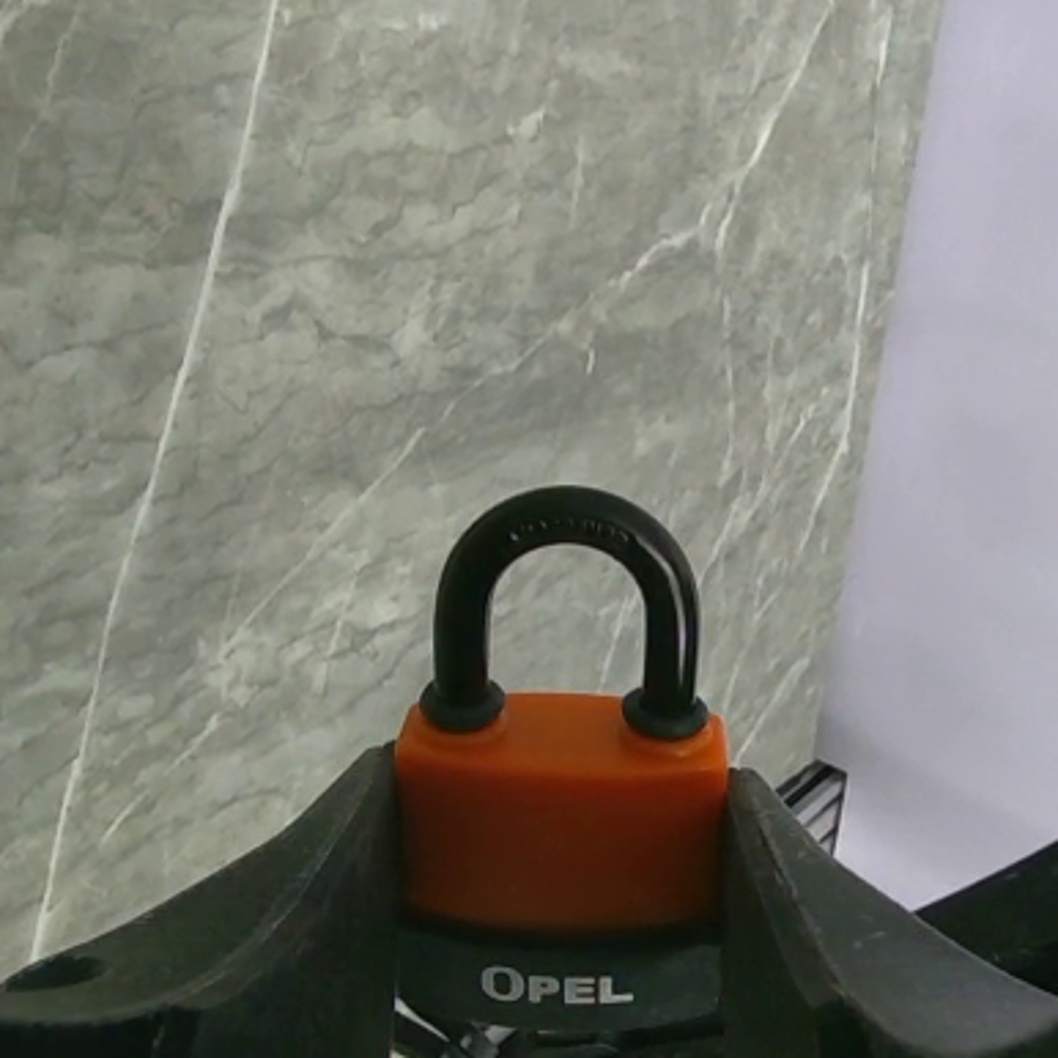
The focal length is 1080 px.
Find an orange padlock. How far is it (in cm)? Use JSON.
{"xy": [560, 815], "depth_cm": 12.8}
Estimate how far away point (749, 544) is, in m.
0.54
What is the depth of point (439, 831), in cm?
13.0
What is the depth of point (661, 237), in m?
0.40
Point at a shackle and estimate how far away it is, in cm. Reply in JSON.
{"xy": [560, 513], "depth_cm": 12.4}
